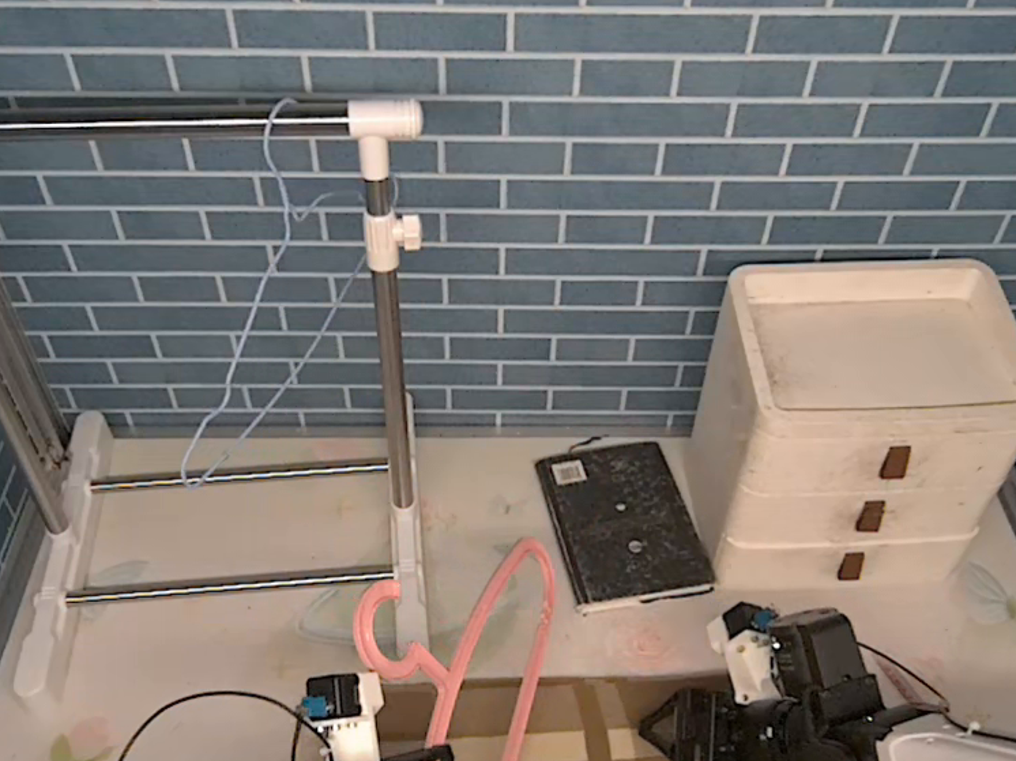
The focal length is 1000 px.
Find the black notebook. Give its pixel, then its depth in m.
(627, 530), 1.112 m
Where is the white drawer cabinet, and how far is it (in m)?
(861, 421), 0.904 m
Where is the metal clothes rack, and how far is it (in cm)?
(68, 474), 114.2 cm
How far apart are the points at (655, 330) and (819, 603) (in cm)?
35.7
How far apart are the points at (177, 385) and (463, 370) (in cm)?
34.7
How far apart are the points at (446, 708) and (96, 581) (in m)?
0.491
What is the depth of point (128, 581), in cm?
109.2
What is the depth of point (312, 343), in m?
0.908
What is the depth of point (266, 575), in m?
1.095
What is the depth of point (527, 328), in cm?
115.1
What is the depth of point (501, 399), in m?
1.233
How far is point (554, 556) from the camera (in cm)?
111.1
